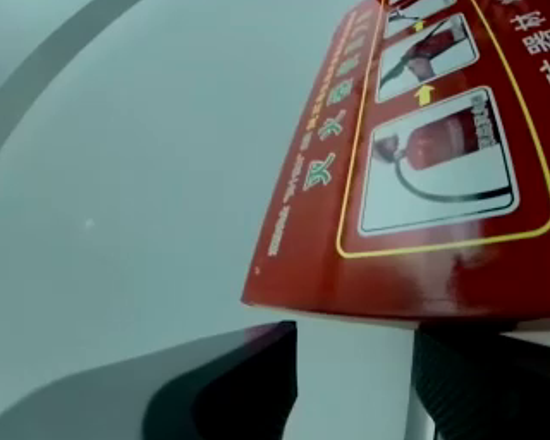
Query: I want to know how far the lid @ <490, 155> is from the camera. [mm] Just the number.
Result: 60
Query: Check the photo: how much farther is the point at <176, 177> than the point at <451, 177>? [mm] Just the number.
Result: 196
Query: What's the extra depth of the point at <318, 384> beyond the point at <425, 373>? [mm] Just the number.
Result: 204
